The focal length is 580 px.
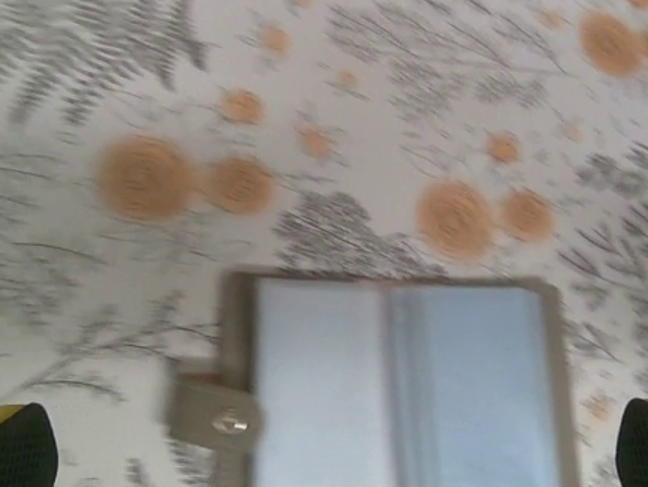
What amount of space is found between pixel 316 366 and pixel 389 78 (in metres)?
0.152

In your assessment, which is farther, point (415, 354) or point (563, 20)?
point (563, 20)

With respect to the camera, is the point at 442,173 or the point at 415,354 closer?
the point at 415,354

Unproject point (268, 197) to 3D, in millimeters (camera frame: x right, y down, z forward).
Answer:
(-25, -21, 263)

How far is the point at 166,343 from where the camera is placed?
0.765 feet

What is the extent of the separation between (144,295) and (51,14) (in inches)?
5.42

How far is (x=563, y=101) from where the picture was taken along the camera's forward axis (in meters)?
0.329

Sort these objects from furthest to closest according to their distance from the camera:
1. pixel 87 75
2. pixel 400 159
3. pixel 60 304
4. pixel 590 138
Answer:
pixel 590 138 > pixel 400 159 > pixel 87 75 > pixel 60 304

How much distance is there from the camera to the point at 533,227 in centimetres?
29.8

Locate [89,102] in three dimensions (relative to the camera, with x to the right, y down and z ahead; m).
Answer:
(-0.103, -0.062, 0.253)

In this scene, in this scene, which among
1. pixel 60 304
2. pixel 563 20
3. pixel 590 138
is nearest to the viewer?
pixel 60 304

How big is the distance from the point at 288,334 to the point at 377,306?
4.3 centimetres

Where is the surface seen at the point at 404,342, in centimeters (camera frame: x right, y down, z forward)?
(3.5, 4.3, 25.8)

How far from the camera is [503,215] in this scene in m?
0.295

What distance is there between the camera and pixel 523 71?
32.7 centimetres

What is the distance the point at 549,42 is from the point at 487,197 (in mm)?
118

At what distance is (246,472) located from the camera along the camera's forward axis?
22.7 centimetres

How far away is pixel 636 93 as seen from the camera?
1.138 feet

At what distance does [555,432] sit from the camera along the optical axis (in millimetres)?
262

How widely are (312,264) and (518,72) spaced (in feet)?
0.559

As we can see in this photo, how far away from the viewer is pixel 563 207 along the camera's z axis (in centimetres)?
30.7

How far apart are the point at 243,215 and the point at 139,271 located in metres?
0.050
